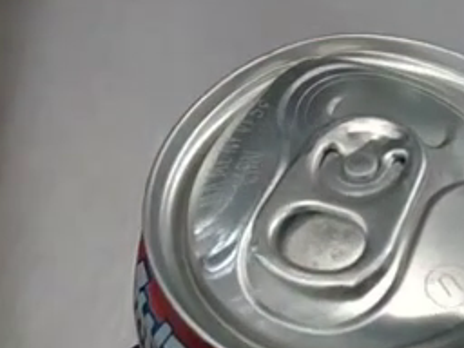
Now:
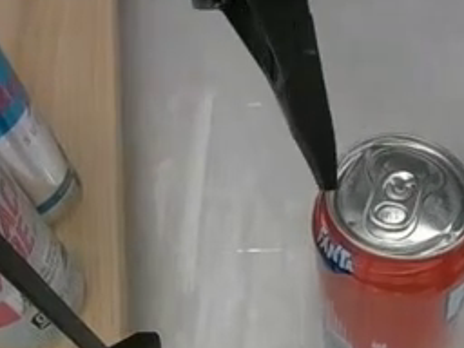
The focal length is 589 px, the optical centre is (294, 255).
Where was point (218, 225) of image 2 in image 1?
[100, 281]
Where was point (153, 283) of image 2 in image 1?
out of view
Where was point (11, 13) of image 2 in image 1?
out of view
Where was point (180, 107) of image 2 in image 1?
[74, 105]
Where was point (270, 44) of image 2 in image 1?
moved
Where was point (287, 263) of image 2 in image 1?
hidden
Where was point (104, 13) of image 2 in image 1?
out of view
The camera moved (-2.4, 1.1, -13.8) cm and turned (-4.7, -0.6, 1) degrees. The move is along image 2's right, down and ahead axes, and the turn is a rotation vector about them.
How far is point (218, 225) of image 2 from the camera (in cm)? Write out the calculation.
Match in image 1: (100, 281)
Lens distortion: small
Corrected for the turn = (100, 281) rotated by (4.7, 0.6, -1) degrees = (107, 236)
Disparity in x = 107 - 218 = -111 px
Pixels from centre = 107 - 294 = -187 px
Depth = (focal length · move right - pixels from centre · move ahead) / disparity = (589 · (-2.4) - (-187) · (-13.8)) / (-111) = (-1413.6 - 2580.6) / (-111) = -3994.2 / (-111) = 36.0 cm
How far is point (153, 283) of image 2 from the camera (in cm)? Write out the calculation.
Match in image 1: out of view, so can't triangulate
Depth ≈ 34.0 cm
